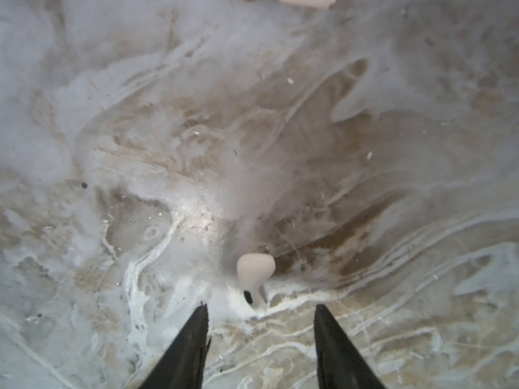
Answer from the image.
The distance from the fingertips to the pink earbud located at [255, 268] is 2 cm.
